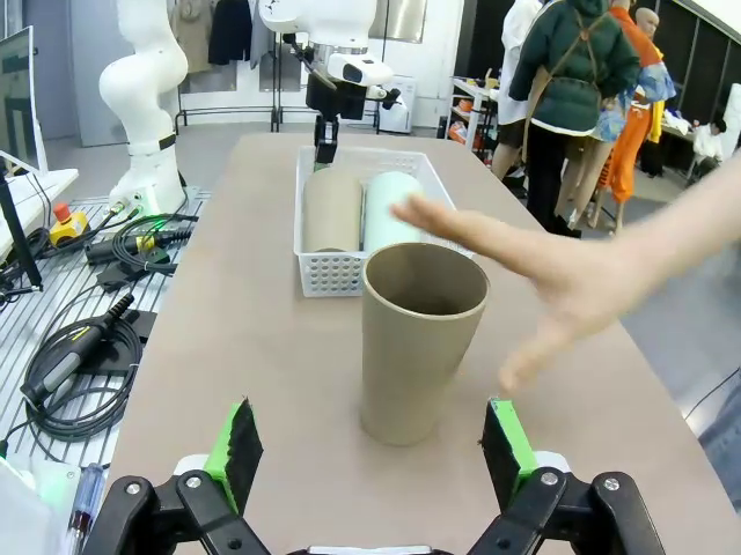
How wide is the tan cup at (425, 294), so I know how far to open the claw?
Around 7.1 centimeters.
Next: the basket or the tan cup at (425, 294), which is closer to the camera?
The tan cup.
